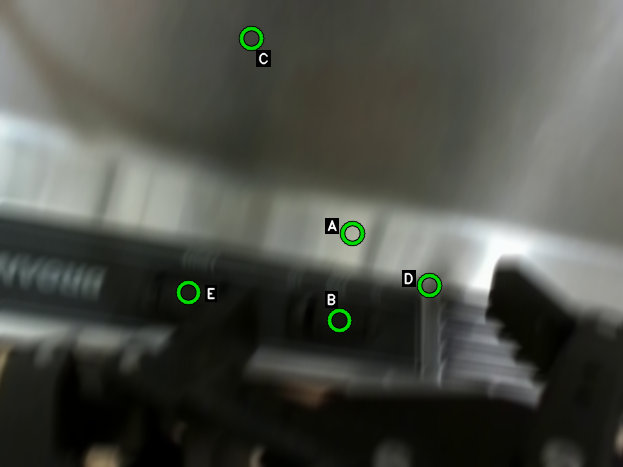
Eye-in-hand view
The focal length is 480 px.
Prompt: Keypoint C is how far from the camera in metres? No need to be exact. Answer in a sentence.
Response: Keypoint C sits about 0.12 meters away.

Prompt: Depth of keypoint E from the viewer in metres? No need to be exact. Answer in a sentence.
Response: It's about 0.14 meters away.

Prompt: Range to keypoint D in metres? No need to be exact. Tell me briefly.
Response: Close to 0.17 meters.

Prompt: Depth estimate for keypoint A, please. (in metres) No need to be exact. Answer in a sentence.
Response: I'd say 0.17 meters.

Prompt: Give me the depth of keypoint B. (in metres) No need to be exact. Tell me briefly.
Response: About 0.15 meters from the camera.

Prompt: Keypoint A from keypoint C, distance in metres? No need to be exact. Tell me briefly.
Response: Around 0.07 meters.

